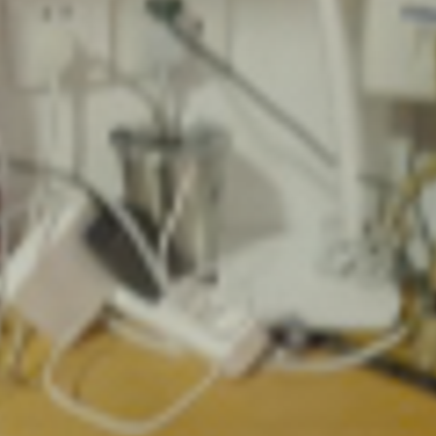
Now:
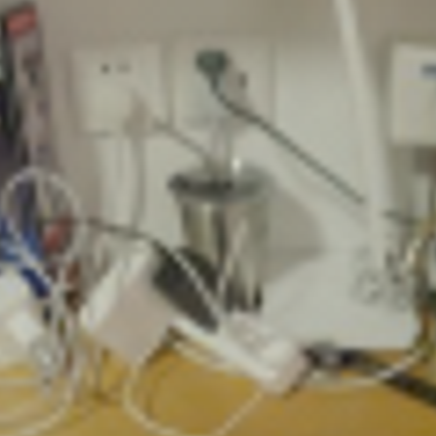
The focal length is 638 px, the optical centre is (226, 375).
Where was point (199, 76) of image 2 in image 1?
[151, 19]
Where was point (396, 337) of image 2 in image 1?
[374, 315]
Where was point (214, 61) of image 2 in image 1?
[167, 4]
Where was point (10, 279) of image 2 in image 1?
out of view
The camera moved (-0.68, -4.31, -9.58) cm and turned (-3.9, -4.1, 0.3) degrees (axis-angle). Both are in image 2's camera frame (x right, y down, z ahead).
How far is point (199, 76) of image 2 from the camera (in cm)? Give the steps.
Match in image 1: (151, 19)
Lens distortion: too large to triangulate
Depth ≈ 53.2 cm
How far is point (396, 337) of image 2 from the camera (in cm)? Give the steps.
Match in image 1: (374, 315)
Lens distortion: small
Corrected for the turn = (374, 315) rotated by (3.9, 4.1, -0.3) degrees = (424, 268)
Disparity in y = 268 − 337 = -69 px
Pixels from centre = 268 − 375 = -107 px
Depth = (focal length × move down − pixels from centre × move ahead) ÷ disparity = (638 × (-4.31) − (-107) × (-9.58)) ÷ (-69) = (-2749.78 − 1025.06) ÷ (-69) = -3774.84 ÷ (-69) = 54.7 cm
